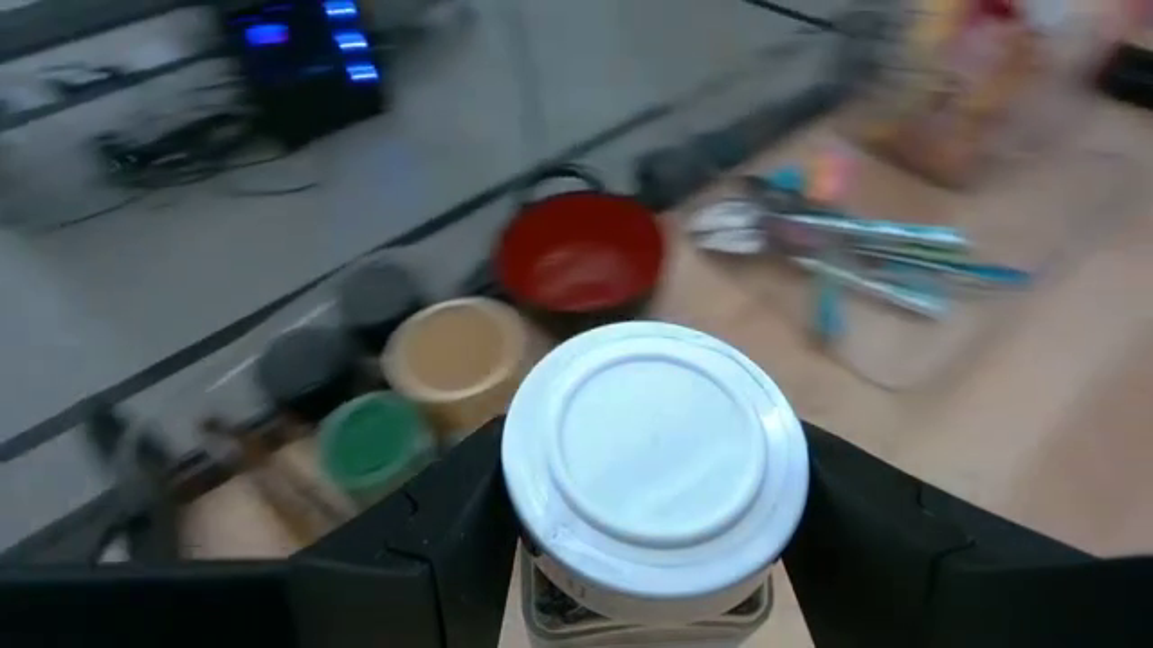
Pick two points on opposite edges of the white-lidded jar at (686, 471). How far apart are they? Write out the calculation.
Actual size ≈ 4.3 cm
Opposite edges: (503, 471), (808, 471)
Size in the image = 808 − 503 = 305 px
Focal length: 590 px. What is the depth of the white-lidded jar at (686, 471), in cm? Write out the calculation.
Depth = focal length × actual size / size in the image = 590 × 4.3 / 305 = 8.3 cm
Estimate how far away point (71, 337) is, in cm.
157.6
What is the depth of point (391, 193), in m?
1.909
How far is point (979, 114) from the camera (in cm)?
44.2
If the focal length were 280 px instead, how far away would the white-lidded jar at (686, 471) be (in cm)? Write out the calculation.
Depth = focal length × actual size / size in the image = 280 × 4.3 / 305 = 3.9 cm
